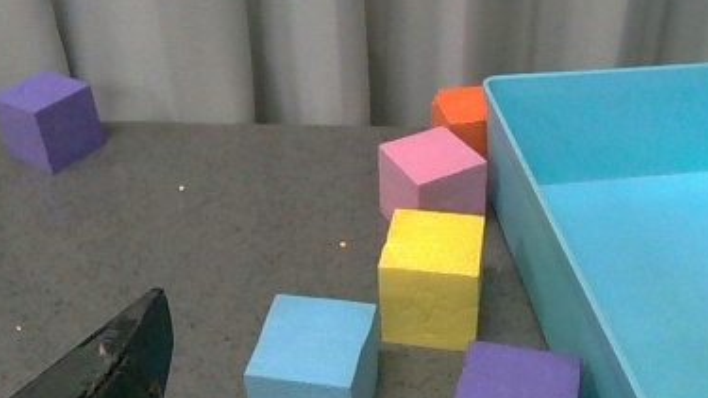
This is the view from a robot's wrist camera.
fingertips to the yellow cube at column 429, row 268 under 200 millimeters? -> no
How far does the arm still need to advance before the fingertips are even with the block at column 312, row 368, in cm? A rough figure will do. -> around 20 centimeters
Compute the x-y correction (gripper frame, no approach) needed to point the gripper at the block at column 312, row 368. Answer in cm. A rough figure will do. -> 6 centimeters left, then 23 centimeters down
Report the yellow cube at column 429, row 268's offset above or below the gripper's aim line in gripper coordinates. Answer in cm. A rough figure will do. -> 22 centimeters down
